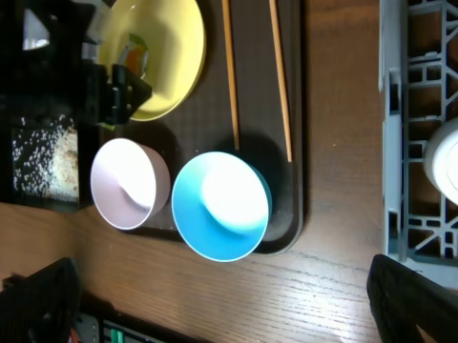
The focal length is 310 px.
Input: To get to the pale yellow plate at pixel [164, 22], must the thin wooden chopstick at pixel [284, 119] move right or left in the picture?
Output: Left
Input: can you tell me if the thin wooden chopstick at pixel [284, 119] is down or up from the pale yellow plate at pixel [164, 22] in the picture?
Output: Down
